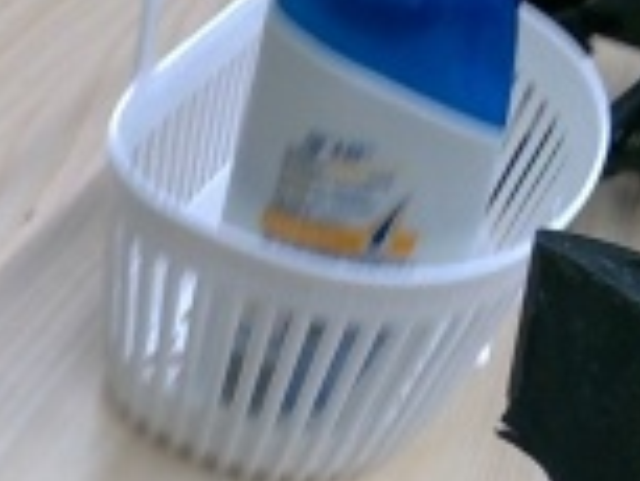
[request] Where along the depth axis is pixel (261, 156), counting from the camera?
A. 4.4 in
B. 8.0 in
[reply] B
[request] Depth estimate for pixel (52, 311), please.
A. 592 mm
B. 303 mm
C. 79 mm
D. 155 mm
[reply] B
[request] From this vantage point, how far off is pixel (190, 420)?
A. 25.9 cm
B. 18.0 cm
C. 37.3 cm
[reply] A
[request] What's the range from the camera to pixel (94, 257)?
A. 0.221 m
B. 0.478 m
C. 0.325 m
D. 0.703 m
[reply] C
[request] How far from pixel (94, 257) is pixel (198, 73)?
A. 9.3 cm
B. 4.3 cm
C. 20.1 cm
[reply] A
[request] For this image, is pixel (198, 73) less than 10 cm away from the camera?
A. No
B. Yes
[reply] A
